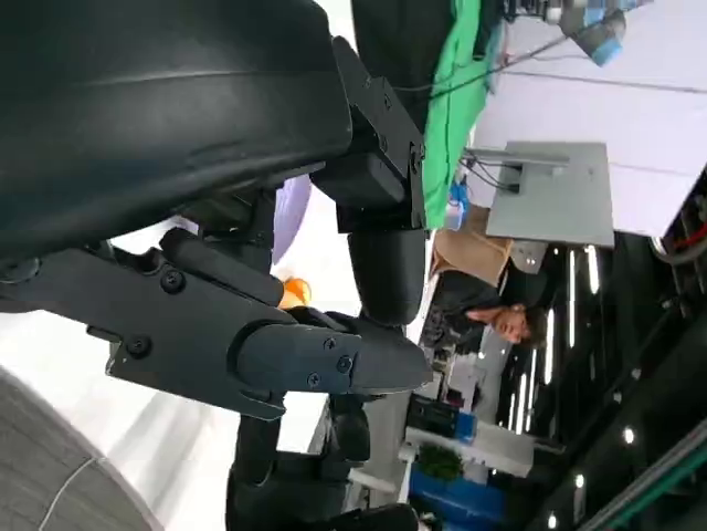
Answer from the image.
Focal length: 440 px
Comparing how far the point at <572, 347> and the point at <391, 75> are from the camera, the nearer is the point at <391, 75>.
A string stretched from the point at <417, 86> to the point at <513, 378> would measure 5.7 metres.
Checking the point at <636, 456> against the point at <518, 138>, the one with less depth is the point at <518, 138>.
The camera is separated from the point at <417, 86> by 0.8 metres.
